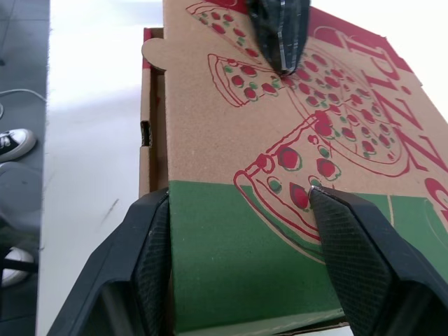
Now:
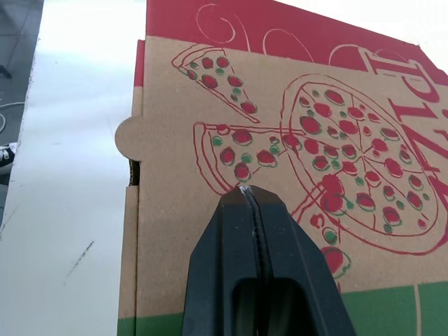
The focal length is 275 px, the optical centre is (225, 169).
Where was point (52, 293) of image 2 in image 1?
[90, 238]
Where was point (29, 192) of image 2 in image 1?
[61, 162]
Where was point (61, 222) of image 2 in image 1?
[90, 185]
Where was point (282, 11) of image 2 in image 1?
out of view
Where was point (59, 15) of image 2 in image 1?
out of view
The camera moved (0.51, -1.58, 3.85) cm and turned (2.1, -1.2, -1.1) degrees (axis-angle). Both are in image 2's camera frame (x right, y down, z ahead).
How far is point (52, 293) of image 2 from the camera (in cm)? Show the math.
Match in image 1: (90, 238)
Lens distortion: small
Without the rotation = (90, 238) rotated by (-2.1, 1.2, 1.1) degrees = (94, 246)
Shift in y = 246 - 293 = -47 px
Pixels from centre = 246 - 169 = 77 px
Depth = (focal length × move down - pixels from centre × move ahead) / shift = (275 × (-1.58) - 77 × 3.85) / (-47) = (-434.5 - 296.45) / (-47) = -730.95 / (-47) = 15.6 cm
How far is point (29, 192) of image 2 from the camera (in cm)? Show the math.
Match in image 1: (61, 162)
Lens distortion: small
Without the rotation = (61, 162) rotated by (-2.1, 1.2, 1.1) degrees = (69, 169)
Shift in x = 69 - 29 = 40 px
Pixels from centre = 69 - 225 = -156 px
Depth = (focal length × move right - pixels from centre × move ahead) / shift = (275 × 0.51 - (-156) × 3.85) / 40 = (140.25 - (-600.6)) / 40 = 740.85 / 40 = 18.5 cm
